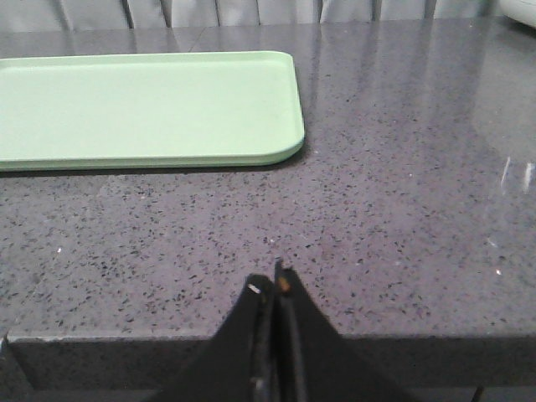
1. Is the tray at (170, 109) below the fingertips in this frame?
No
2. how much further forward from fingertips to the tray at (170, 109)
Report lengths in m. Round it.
0.29 m
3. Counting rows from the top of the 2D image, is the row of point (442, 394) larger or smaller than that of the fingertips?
Larger
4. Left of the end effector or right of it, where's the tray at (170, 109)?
Left
